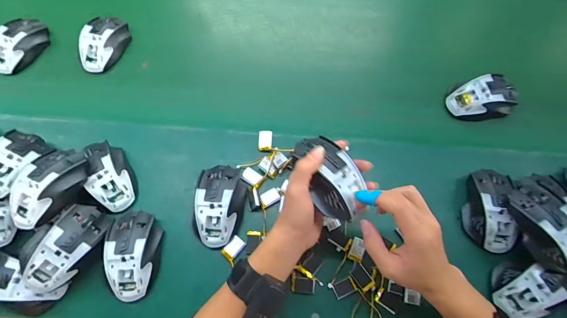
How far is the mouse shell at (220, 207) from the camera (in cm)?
48.4
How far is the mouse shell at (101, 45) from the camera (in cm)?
60.7
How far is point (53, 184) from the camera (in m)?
0.438
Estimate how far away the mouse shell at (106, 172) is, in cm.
50.2
